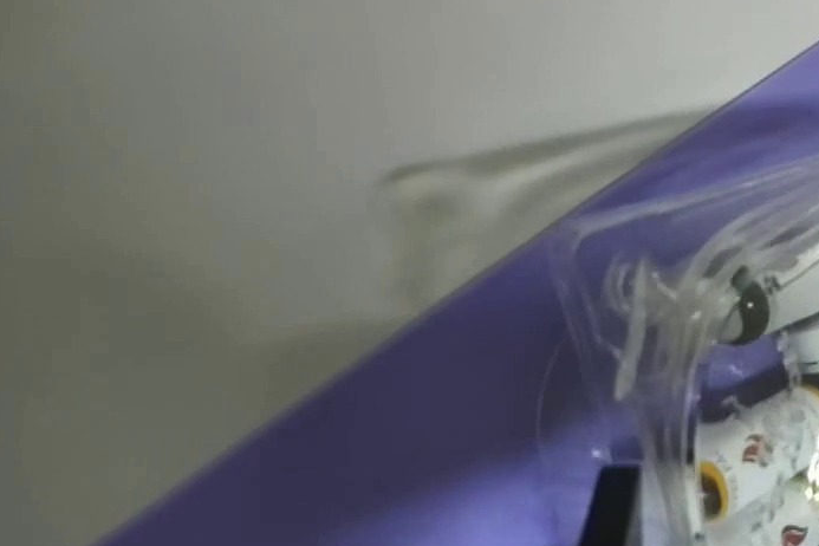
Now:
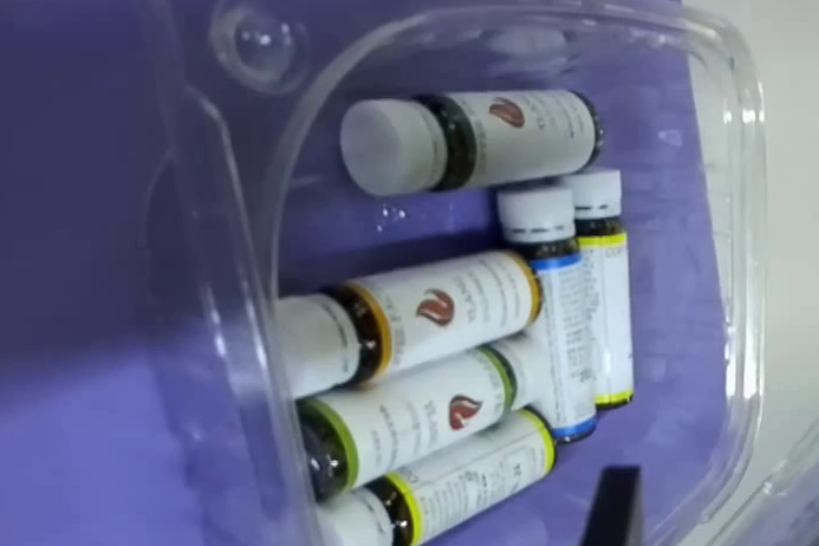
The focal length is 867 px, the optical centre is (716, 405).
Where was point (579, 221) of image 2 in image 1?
out of view
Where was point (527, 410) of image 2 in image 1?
out of view
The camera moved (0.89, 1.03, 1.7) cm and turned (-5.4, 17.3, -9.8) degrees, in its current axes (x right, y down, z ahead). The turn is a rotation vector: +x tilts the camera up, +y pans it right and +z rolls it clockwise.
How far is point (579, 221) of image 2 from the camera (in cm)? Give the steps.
In image 1: out of view, so can't triangulate
Estimated depth ≈ 26.9 cm
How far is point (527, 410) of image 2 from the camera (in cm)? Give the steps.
In image 1: out of view, so can't triangulate
Estimated depth ≈ 26.6 cm
